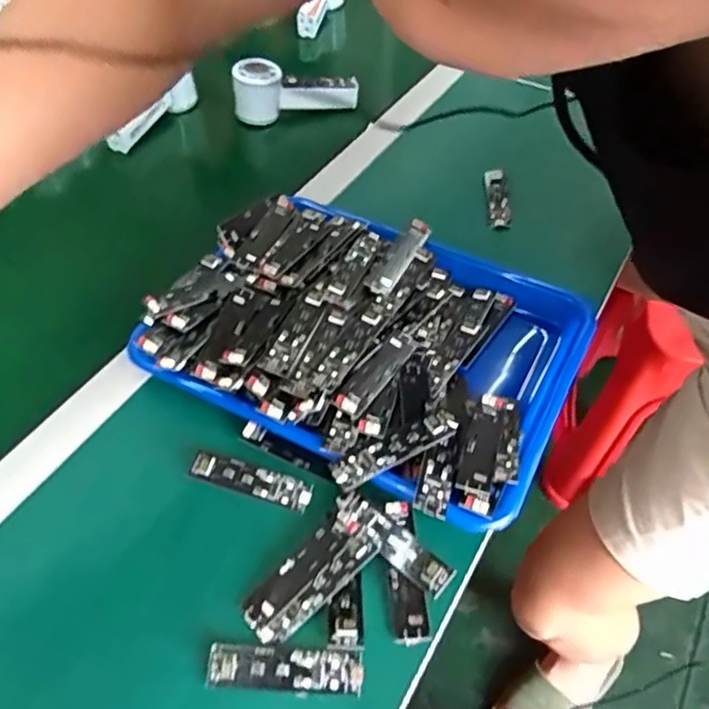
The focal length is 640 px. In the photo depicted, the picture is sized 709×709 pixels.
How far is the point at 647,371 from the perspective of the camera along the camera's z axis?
97.8 cm

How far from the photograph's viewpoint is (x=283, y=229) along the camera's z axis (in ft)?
1.99

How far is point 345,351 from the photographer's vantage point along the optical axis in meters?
0.49

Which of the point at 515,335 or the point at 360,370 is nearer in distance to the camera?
the point at 360,370

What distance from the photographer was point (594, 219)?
640 millimetres

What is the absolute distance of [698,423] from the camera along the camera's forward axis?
593 millimetres

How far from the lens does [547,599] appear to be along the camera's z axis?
660 millimetres

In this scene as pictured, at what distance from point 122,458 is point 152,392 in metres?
0.06

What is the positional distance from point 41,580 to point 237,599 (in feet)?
0.46

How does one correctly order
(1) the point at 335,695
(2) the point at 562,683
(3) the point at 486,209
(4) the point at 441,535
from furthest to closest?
(2) the point at 562,683
(3) the point at 486,209
(4) the point at 441,535
(1) the point at 335,695

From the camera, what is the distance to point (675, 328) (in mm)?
921

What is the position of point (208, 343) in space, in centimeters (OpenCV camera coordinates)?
(-11.6, -0.9, 51.1)

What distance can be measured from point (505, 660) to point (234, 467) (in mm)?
787

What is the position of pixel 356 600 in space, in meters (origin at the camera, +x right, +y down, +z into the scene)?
(0.001, 0.158, 0.414)

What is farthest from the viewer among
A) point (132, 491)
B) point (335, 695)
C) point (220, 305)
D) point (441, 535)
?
point (220, 305)

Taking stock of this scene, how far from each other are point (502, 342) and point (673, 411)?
0.704 ft

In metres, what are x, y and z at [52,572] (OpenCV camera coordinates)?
(-0.208, 0.151, 0.444)

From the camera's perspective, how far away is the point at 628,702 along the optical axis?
1015 mm

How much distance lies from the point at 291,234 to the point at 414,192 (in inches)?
7.05

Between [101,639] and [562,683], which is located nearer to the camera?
[101,639]

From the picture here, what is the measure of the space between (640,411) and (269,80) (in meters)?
0.75

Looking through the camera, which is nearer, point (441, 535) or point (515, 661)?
point (441, 535)

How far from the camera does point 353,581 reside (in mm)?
421
